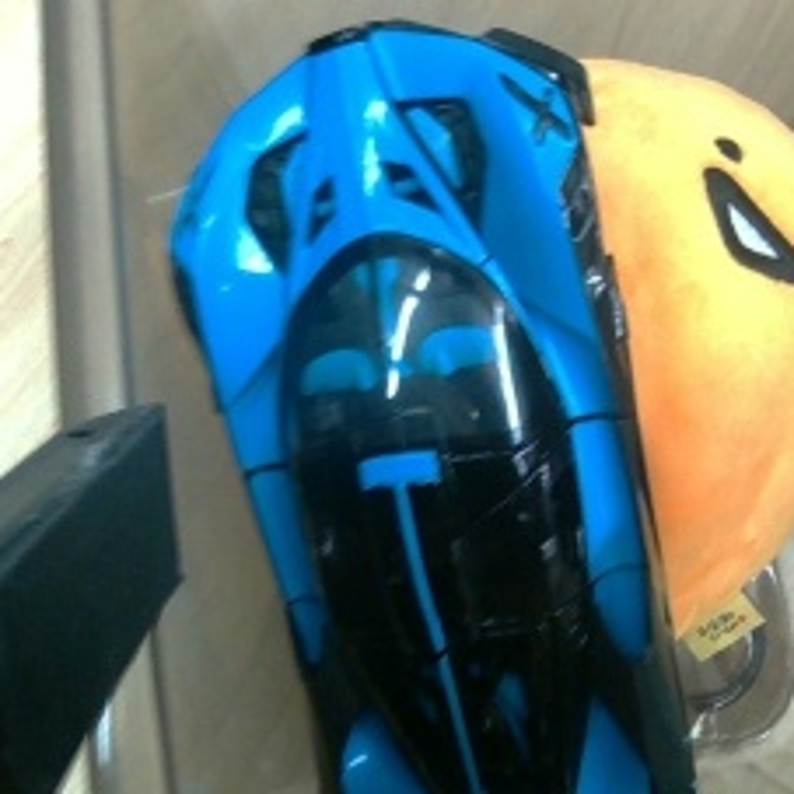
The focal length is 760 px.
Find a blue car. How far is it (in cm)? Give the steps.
Location: (397, 285)
Opposite edges: (247, 473), (631, 415)
Apparent span = sqrt((631 - 247)**2 + (473 - 415)**2) = 388 px
Real span ~ 4.9 cm
Distance from the camera = focal length * real span / apparent span = 760 * 4.9 / 388 = 9.6 cm
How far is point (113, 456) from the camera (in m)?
0.085
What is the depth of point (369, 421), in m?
0.092
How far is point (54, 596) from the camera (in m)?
0.072
